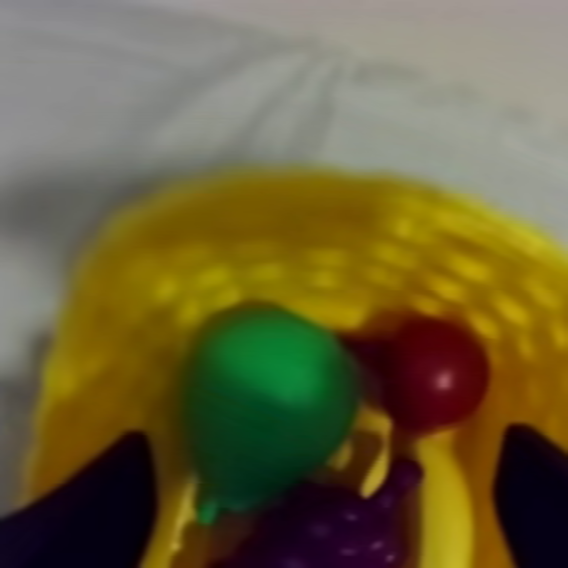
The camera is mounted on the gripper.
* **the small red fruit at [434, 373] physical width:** 0.045 m.
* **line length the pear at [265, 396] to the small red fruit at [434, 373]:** 0.069 m.
